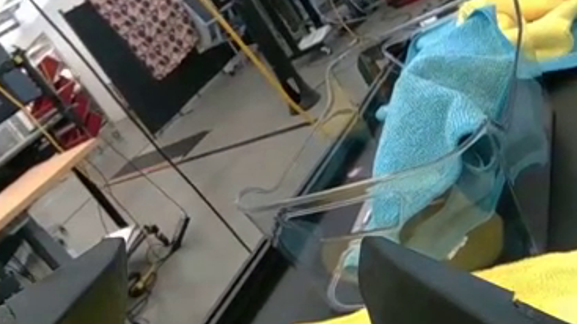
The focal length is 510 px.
Distance of the spot at (533, 222) from the lens?
A) 33.3 centimetres B) 15.4 centimetres
=> A
how far is the spot at (547, 181) from the spot at (62, 250) in real life
A) 109.0 centimetres B) 202.0 centimetres
=> B
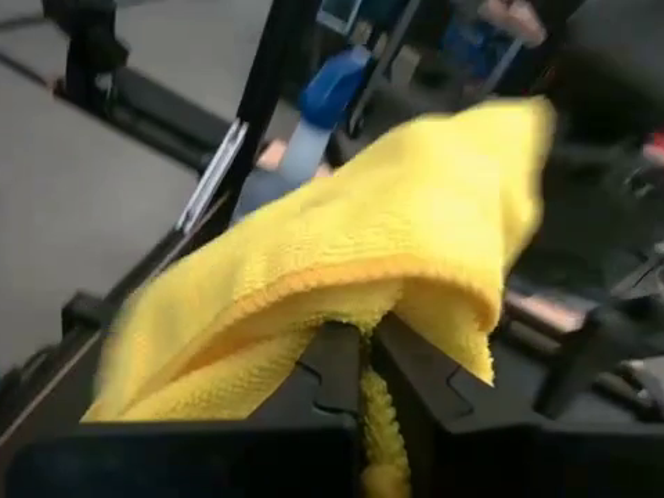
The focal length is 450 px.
Distance of the bright yellow microfiber towel located at (350, 249) from the lens?
A) 9.2 centimetres B) 6.5 centimetres
=> A
how far is the spot at (581, 222) from the bright yellow microfiber towel located at (350, 249) in real life
A) 31.8 centimetres B) 15.0 centimetres
=> B
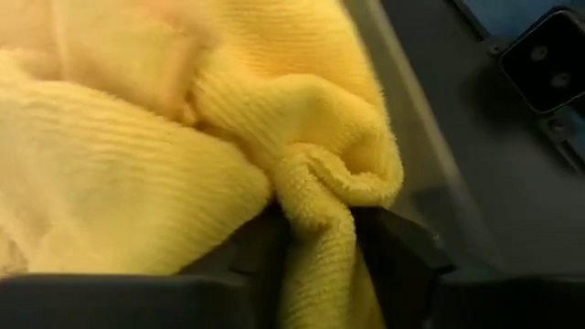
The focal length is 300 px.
Distance of the yellow towel located at (320, 201) from the lens?
A) 6.0 centimetres B) 8.7 centimetres C) 4.2 centimetres D) 2.9 centimetres
=> B
how far is the spot at (136, 208) from the yellow towel located at (320, 201) in real life
A) 5.1 centimetres B) 2.3 centimetres
=> A
